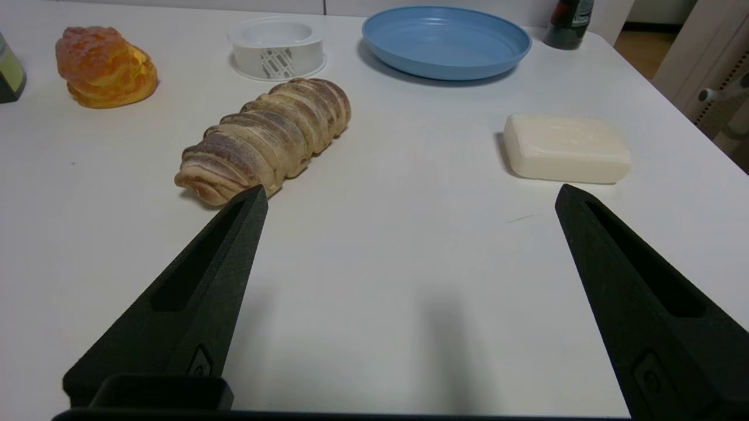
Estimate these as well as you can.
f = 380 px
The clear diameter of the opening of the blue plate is 18.4 cm.
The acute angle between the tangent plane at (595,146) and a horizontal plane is 5 degrees.
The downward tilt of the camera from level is 44 degrees.
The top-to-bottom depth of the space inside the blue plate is 2.2 cm.
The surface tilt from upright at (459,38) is 81 degrees.
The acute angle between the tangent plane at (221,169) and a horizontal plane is 35 degrees.
